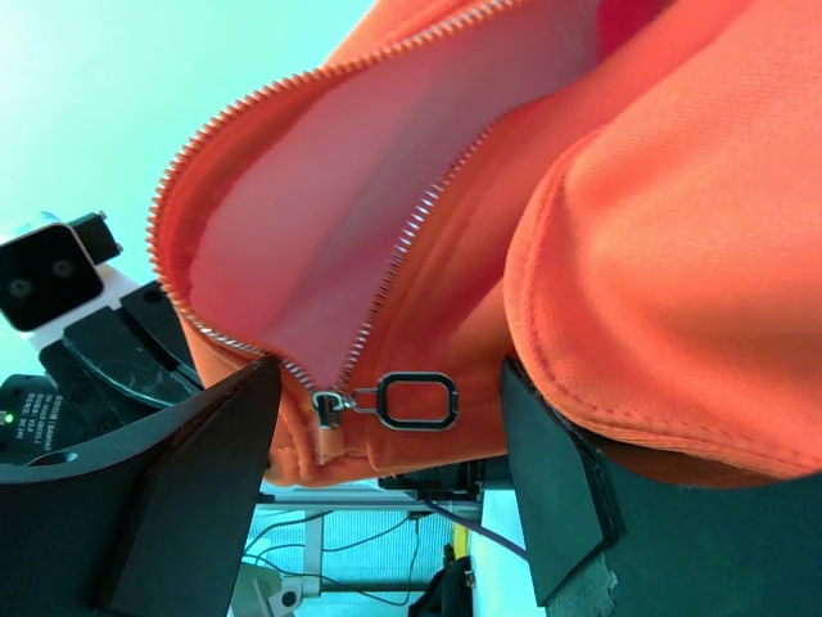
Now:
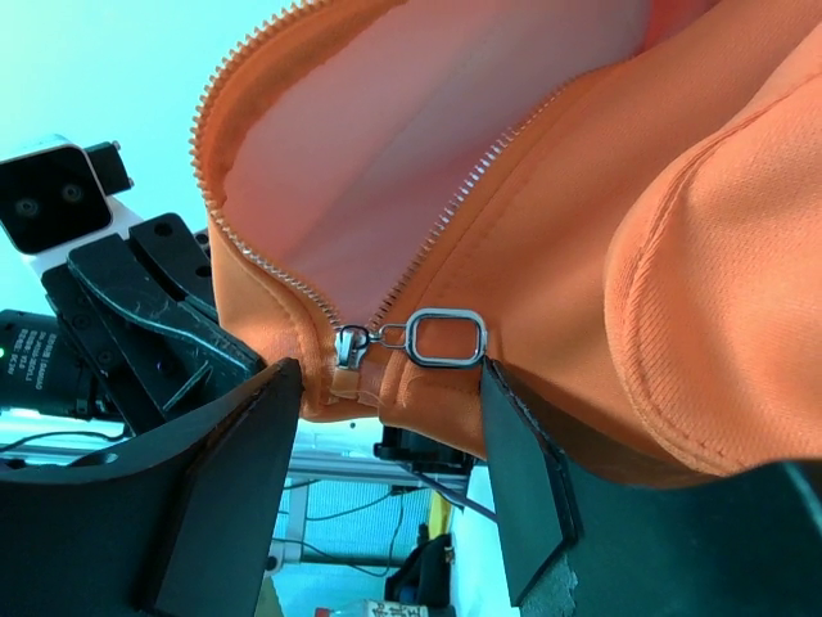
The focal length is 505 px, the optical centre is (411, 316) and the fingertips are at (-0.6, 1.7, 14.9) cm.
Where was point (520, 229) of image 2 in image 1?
[468, 276]
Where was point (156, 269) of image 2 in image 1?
[147, 338]
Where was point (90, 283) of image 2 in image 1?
[85, 359]
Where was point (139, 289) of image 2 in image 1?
[132, 361]
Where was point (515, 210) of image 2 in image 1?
[461, 253]
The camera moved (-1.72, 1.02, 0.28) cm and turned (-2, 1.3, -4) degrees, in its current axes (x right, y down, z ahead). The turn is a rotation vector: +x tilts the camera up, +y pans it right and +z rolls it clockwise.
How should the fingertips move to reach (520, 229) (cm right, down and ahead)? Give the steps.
In image 1: (468, 276)
Lens distortion: small
With the camera's turn undone = (468, 276) rotated by (2, -1.3, 4) degrees = (460, 262)
Parallax in x = 460 - 520 = -60 px
Pixels from centre = 460 - 411 = 49 px
Depth = (focal length * move right - pixels from centre * move ahead) / parallax = (505 * (-1.72) - 49 * 0.28) / (-60) = (-868.6 - 13.72) / (-60) = -882.32 / (-60) = 14.7 cm
Right of the camera = (x - centre x) * depth / focal length = (520 - 411) * 14.7 / 505 = 3.2 cm
Down from the camera = (y - centre y) * depth / focal length = (229 - 316) * 14.7 / 505 = -2.5 cm
From the fingertips = (right, down, depth) - fingertips = (3.2, -2.5, 14.7) - (-0.6, 1.7, 14.9) = (3.8, -4.2, -0.2) cm
Would closing now pinch that exact spot? no
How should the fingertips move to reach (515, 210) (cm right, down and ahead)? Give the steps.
In image 1: (461, 253)
Lens distortion: small
With the camera's turn undone = (461, 253) rotated by (2, -1.3, 4) degrees = (455, 238)
Parallax in x = 455 - 515 = -60 px
Pixels from centre = 455 - 411 = 44 px
Depth = (focal length * move right - pixels from centre * move ahead) / parallax = (505 * (-1.72) - 44 * 0.28) / (-60) = (-868.6 - 12.32) / (-60) = -880.92 / (-60) = 14.7 cm
Right of the camera = (x - centre x) * depth / focal length = (515 - 411) * 14.7 / 505 = 3.0 cm
Down from the camera = (y - centre y) * depth / focal length = (210 - 316) * 14.7 / 505 = -3.1 cm
From the fingertips = (right, down, depth) - fingertips = (3.0, -3.1, 14.7) - (-0.6, 1.7, 14.9) = (3.6, -4.8, -0.2) cm
Would closing now pinch that exact spot? no
